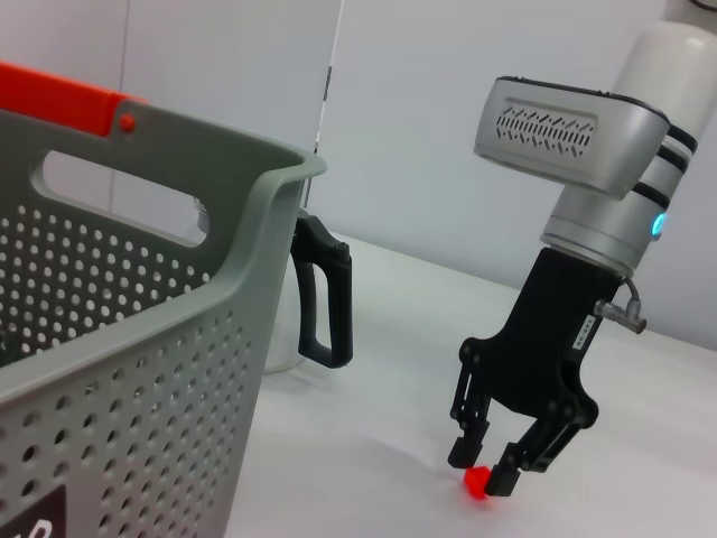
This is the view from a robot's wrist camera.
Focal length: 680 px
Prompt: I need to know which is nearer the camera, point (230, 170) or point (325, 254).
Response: Point (230, 170) is nearer the lens.

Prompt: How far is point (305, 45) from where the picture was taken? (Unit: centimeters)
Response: That's 79.7 centimeters.

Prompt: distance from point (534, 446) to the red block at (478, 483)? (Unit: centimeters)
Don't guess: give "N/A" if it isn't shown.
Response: roughly 6.2 centimeters

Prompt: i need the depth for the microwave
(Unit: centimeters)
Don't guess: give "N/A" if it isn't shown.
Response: N/A

